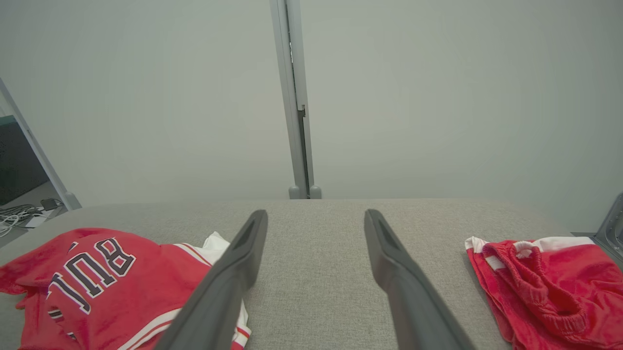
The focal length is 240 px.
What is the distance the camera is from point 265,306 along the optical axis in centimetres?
27.1

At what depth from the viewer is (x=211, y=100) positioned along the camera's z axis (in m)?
0.721

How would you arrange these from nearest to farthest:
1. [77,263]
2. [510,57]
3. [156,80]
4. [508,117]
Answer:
[77,263] → [510,57] → [508,117] → [156,80]

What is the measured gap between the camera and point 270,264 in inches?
12.88

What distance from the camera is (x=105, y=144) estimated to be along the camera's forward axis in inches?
33.14

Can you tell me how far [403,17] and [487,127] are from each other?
370 millimetres

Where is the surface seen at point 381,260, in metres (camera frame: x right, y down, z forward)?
(0.024, 0.022, 0.081)

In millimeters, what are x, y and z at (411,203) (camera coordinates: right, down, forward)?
(194, 16, 460)

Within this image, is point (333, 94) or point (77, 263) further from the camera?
point (333, 94)

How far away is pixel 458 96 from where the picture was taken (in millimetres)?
625

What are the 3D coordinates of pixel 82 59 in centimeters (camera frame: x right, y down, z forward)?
(-70.0, -41.8, 69.9)

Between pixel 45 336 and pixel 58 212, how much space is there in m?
1.596

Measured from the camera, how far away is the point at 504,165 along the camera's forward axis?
0.698 meters

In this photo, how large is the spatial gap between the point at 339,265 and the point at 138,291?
22.5 cm

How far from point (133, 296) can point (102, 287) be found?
0.111ft

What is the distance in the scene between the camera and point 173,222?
17.88 inches

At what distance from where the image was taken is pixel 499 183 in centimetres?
72.8

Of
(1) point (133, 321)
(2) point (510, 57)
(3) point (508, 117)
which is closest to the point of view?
(1) point (133, 321)

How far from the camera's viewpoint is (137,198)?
0.954 m

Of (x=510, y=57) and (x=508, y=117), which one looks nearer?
(x=510, y=57)

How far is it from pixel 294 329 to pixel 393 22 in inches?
26.59

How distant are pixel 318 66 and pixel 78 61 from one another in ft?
2.437
